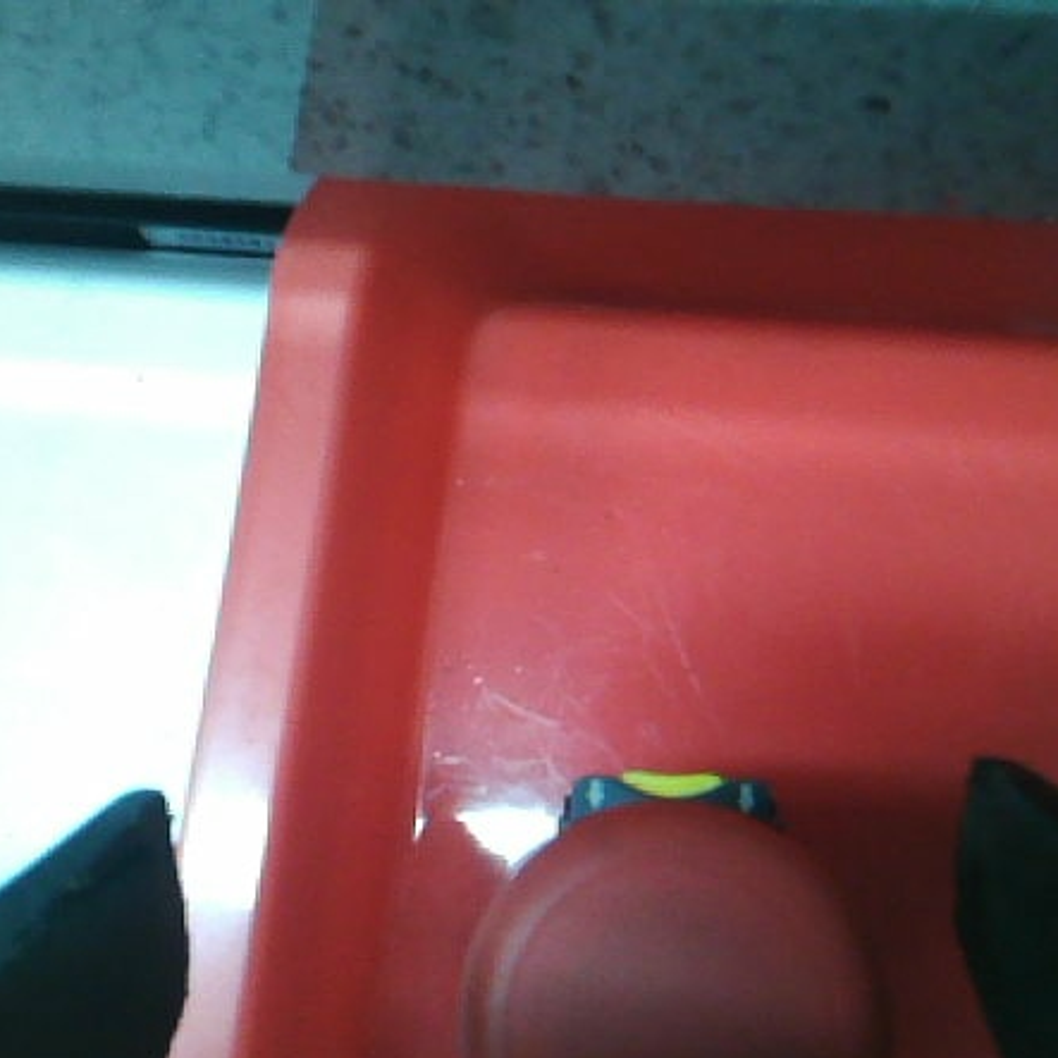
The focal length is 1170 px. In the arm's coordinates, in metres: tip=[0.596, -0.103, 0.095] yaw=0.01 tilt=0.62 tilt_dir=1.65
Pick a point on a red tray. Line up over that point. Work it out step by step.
Red tray: pixel (834, 507)
Spot straight below the gripper: (588, 868)
Offset right in the image ≈ 0.038 m
Offset up in the image ≈ 0.054 m
Image right, in the arm's axes = (cos(yaw), sin(yaw)) = (cos(0.01), sin(0.01)) = (1.000, 0.010)
Image up, in the arm's axes = (-sin(yaw), cos(yaw)) = (-0.010, 1.000)
Move = offset right * image right + offset up * image up = 0.038 * (1.000, 0.010) + 0.054 * (-0.010, 1.000) = (0.037, 0.054) m
Goal = tip + move = (0.596, -0.103) + (0.037, 0.054) = (0.633, -0.049) m
Length of the move = sqrt(0.037^2 + 0.054^2) = 0.065 m
Lined up to begin with (within 0.02 m)? 0.065 >= 0.02, so no
